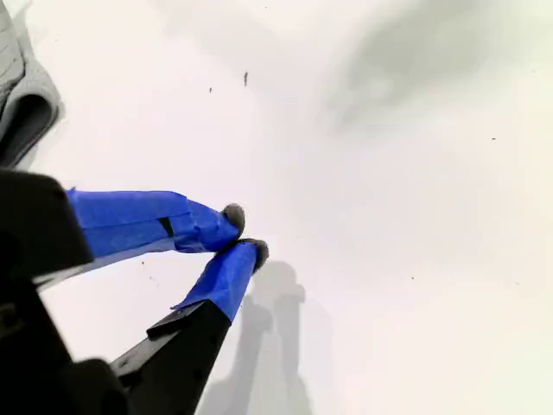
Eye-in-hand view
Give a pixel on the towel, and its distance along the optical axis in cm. <25, 107>, 29 cm
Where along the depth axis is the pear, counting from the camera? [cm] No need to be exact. Not in view
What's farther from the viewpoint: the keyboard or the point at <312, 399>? No keyboard in this image
